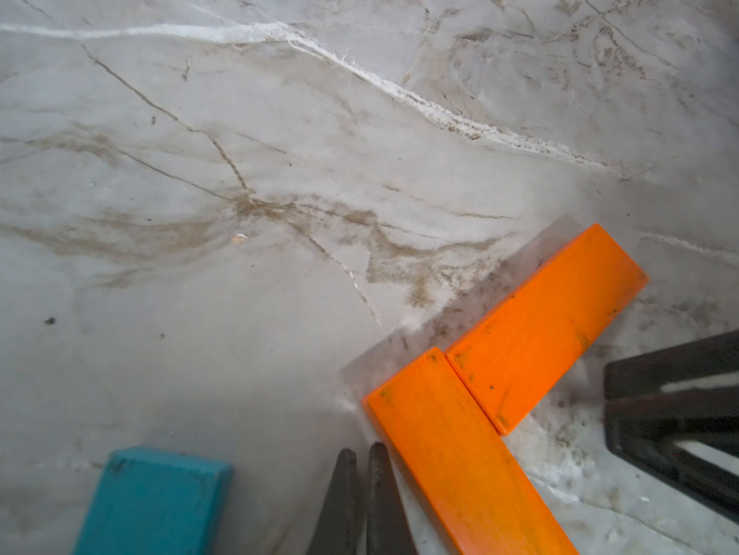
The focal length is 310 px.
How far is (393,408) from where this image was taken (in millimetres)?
92

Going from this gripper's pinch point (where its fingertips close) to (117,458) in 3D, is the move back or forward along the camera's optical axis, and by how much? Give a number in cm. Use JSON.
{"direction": "back", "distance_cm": 1.9}

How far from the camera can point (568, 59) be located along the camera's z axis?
196 millimetres

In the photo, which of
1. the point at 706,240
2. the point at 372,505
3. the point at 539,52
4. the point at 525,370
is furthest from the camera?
the point at 539,52

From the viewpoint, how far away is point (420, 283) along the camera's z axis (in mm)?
124

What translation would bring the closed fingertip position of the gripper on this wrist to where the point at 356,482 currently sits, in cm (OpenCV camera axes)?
(0.2, 0.1, -0.6)

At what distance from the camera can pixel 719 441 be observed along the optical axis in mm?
82

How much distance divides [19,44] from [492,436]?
23.5cm

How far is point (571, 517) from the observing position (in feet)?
0.34

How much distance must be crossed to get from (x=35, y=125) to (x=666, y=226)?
281 millimetres

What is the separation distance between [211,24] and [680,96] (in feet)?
0.89

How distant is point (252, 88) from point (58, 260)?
0.333 feet

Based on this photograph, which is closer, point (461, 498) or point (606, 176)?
point (461, 498)

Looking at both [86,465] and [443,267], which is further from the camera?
[443,267]

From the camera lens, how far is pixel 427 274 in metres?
0.13

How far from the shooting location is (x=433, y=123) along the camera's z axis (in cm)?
15.7

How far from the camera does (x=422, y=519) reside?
0.313 feet

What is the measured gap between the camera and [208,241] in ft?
0.37

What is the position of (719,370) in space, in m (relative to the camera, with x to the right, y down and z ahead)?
(0.105, 0.026, 0.100)

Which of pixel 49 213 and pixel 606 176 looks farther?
pixel 606 176

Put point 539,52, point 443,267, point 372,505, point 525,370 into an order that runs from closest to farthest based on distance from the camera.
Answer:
point 372,505, point 525,370, point 443,267, point 539,52

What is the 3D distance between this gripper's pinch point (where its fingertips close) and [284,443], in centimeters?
2.2

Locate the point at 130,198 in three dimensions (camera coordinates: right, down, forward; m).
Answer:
(-0.091, -0.028, 0.113)

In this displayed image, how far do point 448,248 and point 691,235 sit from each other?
12.8cm

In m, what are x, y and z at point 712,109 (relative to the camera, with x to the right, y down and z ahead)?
(0.207, -0.095, 0.205)

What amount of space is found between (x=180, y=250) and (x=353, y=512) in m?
0.10

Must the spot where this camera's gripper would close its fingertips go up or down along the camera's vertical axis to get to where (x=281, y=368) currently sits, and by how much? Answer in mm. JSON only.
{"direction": "up", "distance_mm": 25}
